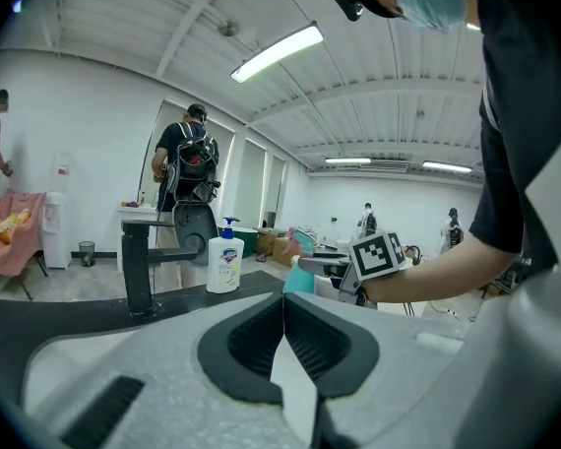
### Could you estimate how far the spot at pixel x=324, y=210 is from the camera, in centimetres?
471 cm

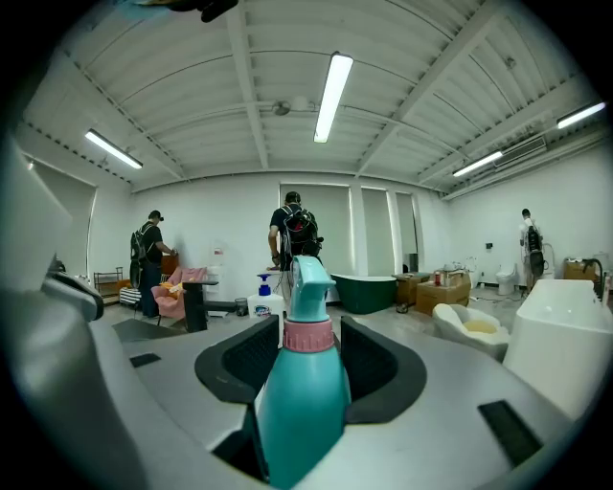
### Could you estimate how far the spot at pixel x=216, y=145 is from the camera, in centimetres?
196 cm

